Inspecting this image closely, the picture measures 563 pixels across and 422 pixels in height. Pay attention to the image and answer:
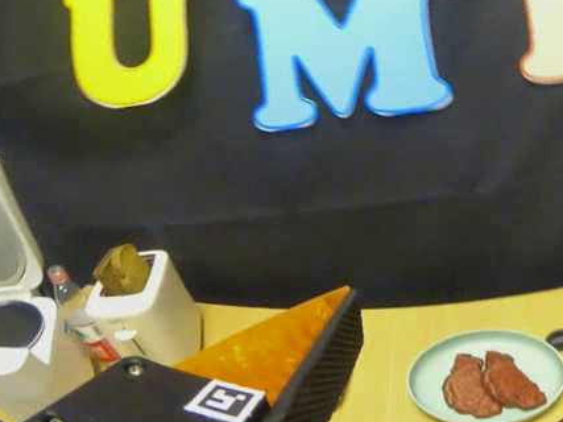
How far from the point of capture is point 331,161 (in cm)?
72.9

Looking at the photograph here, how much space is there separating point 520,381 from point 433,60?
1.877 ft

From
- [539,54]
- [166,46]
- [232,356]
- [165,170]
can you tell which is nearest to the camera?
[232,356]

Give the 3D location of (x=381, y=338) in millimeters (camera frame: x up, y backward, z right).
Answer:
(-226, -624, 135)

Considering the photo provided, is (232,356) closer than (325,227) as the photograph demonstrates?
Yes

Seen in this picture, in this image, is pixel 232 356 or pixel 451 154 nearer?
pixel 232 356

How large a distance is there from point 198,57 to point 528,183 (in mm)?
651

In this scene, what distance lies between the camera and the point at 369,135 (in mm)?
695

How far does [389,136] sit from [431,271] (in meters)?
0.298

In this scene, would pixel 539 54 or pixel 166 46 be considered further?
pixel 166 46

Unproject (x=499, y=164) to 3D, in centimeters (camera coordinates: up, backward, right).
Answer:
(8.4, -65.0, 36.9)

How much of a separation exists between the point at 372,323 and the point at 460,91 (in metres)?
0.465

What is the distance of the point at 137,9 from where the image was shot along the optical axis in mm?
727

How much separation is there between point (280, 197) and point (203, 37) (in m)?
0.352

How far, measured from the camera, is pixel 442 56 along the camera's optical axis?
0.616 m

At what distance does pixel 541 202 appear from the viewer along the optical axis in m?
0.649

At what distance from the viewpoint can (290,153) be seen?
74.3 cm

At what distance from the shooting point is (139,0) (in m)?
0.720

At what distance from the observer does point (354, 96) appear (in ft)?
2.231

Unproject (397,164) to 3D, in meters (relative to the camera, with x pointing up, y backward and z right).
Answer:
(0.090, -0.700, 0.198)

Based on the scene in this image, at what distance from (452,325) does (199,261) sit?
50.6cm

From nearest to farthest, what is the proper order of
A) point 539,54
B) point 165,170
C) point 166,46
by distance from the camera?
point 539,54
point 166,46
point 165,170

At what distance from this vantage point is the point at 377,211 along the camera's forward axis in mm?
740
